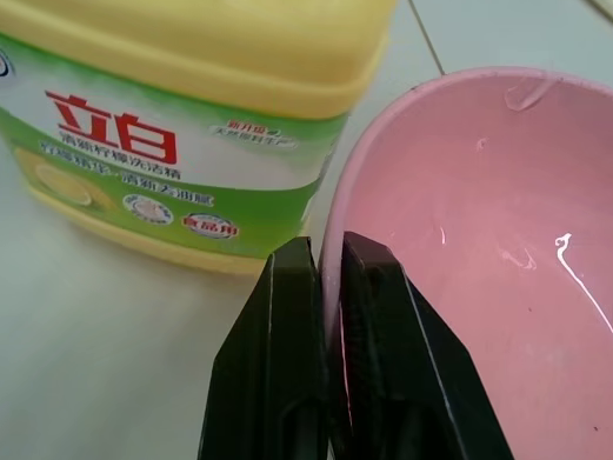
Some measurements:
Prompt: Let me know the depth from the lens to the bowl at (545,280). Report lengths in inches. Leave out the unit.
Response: 5.9

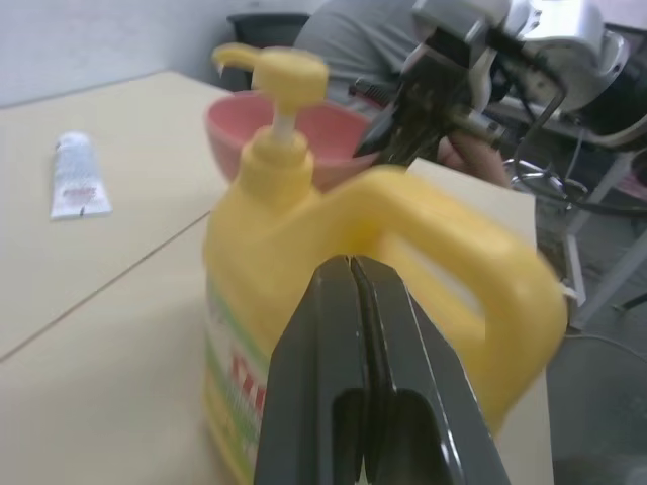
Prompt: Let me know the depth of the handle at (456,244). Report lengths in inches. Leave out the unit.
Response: 4.0

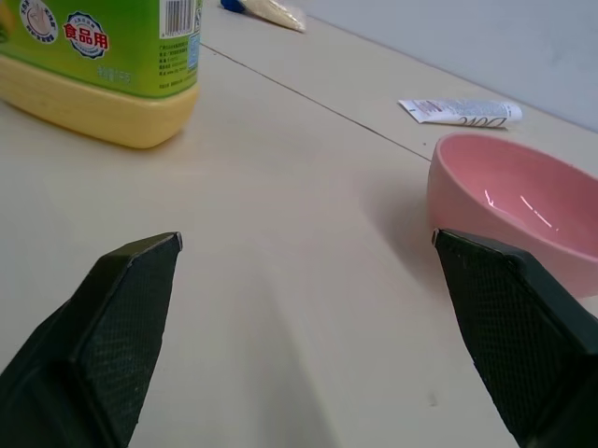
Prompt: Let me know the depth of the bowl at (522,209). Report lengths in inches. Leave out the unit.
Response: 10.7

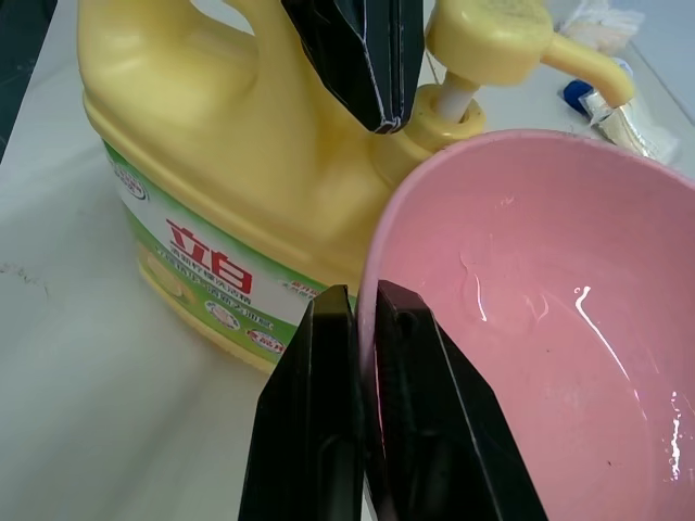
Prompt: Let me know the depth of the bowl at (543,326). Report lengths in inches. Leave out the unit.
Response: 5.7

